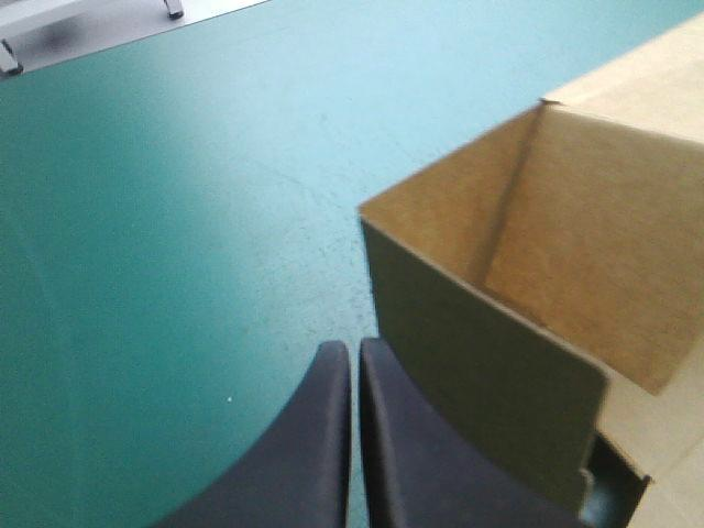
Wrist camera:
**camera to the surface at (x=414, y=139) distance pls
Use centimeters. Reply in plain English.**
The surface at (x=414, y=139) has a depth from the camera of 47.6 cm.

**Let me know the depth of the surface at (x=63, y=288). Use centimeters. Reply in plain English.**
The surface at (x=63, y=288) sits 39.7 cm from the camera.

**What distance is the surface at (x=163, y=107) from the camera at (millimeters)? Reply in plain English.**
Measured from the camera, the surface at (x=163, y=107) is 499 mm away.

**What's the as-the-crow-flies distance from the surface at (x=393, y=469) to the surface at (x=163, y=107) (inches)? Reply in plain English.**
As the crow flies, the surface at (x=393, y=469) to the surface at (x=163, y=107) is 19.1 in.

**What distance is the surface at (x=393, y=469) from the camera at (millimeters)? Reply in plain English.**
From the lens, the surface at (x=393, y=469) is about 71 mm away.

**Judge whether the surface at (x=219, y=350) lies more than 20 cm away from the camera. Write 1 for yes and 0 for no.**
1

